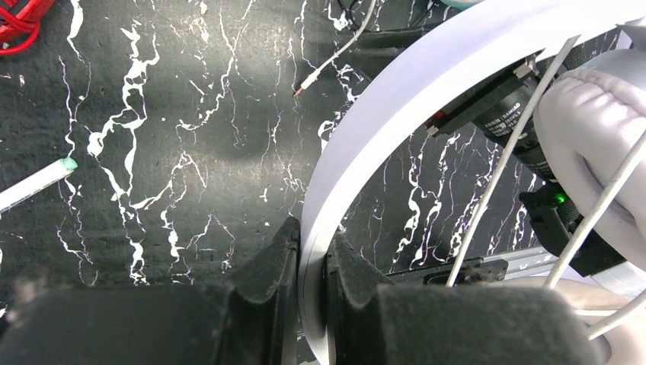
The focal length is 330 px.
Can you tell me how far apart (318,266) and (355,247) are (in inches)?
13.57

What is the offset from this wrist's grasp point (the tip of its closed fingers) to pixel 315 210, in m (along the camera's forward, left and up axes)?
(-0.051, -0.002, 0.010)

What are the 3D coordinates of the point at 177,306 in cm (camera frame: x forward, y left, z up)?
(3.2, 1.4, -1.2)

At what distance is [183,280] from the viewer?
0.348 metres

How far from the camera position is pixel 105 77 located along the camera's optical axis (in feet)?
0.866

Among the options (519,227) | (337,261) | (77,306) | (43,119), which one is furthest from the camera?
(519,227)

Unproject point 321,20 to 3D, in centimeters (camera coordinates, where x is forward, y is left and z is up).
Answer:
(32.4, -0.5, 16.4)

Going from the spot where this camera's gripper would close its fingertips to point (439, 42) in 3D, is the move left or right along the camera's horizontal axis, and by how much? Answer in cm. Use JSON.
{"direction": "right", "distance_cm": 3.4}

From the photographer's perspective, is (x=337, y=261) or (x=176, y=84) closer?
(x=337, y=261)

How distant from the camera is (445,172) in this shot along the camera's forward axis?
0.468 m

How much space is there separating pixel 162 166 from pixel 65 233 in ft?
0.328

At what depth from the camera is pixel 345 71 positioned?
0.352 metres

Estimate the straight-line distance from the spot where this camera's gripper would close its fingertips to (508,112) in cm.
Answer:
18.7

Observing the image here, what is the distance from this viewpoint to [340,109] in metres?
0.365

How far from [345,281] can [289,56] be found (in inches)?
11.38

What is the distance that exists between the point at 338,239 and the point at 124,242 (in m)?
0.277

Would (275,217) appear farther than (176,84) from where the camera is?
Yes

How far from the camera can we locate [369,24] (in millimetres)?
347

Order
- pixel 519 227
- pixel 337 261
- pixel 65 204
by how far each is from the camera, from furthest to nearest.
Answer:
pixel 519 227, pixel 65 204, pixel 337 261

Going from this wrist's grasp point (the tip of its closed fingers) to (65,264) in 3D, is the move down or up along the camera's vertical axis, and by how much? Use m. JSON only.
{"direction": "down", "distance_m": 0.053}

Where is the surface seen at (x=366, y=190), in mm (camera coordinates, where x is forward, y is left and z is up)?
(416, -63, -6)

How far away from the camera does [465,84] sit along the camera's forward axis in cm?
7.7

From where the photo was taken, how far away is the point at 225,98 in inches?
12.16

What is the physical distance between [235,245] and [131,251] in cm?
10.1

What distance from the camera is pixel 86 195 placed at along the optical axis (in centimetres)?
28.4

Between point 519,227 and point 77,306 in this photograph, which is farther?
point 519,227

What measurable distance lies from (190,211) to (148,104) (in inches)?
4.23
